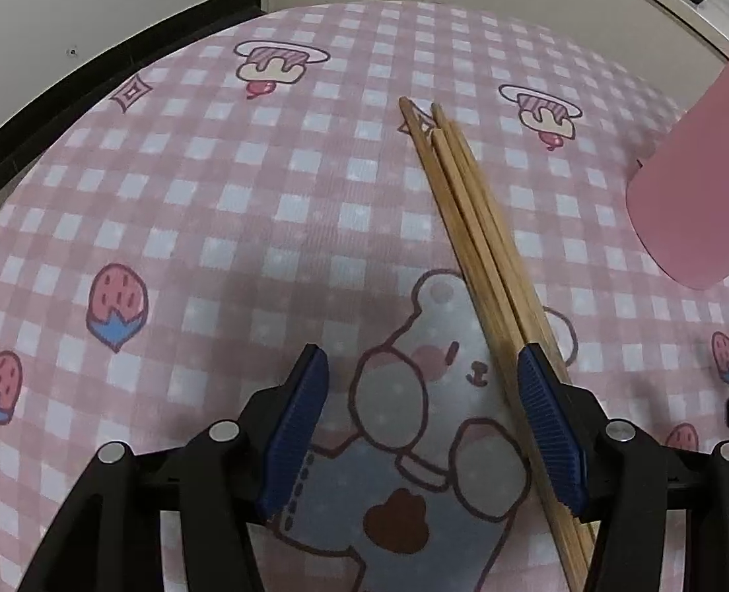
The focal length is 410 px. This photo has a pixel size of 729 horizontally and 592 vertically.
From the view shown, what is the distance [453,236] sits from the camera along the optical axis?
0.496 feet

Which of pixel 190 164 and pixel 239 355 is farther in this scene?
pixel 190 164

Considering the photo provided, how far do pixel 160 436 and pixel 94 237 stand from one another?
8.0cm

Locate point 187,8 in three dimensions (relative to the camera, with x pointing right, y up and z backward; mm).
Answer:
(-683, 982, -1094)

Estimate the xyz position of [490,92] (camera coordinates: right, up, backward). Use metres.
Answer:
(0.067, 0.110, -0.195)

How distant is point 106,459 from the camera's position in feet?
0.232

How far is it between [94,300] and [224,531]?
0.106 metres

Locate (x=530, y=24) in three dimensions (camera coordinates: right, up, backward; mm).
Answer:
(121, 206, -243)

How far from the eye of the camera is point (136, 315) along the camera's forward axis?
0.126 m

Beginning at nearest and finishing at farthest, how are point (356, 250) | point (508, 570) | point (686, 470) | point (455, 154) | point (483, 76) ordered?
1. point (686, 470)
2. point (508, 570)
3. point (356, 250)
4. point (455, 154)
5. point (483, 76)

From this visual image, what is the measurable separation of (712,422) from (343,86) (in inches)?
9.56

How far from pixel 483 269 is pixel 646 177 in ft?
0.352

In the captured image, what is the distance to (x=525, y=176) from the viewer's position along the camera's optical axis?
0.172 meters

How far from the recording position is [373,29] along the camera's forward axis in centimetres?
20.8

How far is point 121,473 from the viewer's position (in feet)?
0.222

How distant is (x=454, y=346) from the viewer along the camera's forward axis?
13.6cm

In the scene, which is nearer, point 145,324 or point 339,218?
point 145,324

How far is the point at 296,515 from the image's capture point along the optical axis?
0.109 meters

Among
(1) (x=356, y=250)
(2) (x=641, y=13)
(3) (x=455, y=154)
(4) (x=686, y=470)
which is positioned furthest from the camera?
(2) (x=641, y=13)

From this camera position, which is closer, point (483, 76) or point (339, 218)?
point (339, 218)

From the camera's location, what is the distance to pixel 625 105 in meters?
0.215

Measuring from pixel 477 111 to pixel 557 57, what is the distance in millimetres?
109

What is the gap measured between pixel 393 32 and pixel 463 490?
0.783ft
